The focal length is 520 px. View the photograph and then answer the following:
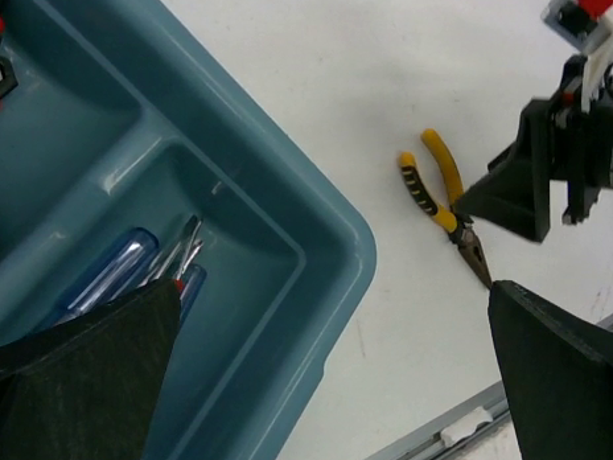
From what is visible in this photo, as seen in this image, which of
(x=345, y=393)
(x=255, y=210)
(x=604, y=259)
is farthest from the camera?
(x=604, y=259)

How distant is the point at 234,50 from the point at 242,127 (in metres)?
0.13

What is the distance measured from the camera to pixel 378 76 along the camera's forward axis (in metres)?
0.44

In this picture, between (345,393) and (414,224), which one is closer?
(345,393)

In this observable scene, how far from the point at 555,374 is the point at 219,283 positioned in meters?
0.25

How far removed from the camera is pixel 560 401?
0.10 metres

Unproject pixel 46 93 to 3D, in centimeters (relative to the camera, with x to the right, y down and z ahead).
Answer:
(-13.8, -7.3, 28.7)

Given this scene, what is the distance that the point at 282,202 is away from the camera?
0.29 m

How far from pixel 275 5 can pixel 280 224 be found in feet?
0.61

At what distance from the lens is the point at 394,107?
44.2cm

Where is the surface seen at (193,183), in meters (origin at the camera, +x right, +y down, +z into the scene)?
(-0.064, -0.027, 0.302)

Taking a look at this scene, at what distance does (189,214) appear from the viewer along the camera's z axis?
0.32 m

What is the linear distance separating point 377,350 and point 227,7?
0.906 ft

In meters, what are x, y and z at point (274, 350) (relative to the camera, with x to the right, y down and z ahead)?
(-0.016, 0.063, 0.270)

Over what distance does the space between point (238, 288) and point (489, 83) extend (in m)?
0.36

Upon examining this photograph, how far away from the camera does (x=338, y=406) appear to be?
14.85 inches

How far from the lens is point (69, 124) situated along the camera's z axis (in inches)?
11.42

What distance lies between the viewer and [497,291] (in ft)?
0.46

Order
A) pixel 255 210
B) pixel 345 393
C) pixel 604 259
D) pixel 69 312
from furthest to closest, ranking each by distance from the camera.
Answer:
pixel 604 259 > pixel 345 393 > pixel 255 210 > pixel 69 312

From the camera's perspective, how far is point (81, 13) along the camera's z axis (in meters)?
0.24

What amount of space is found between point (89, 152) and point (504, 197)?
0.907 feet

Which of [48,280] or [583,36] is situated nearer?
[48,280]
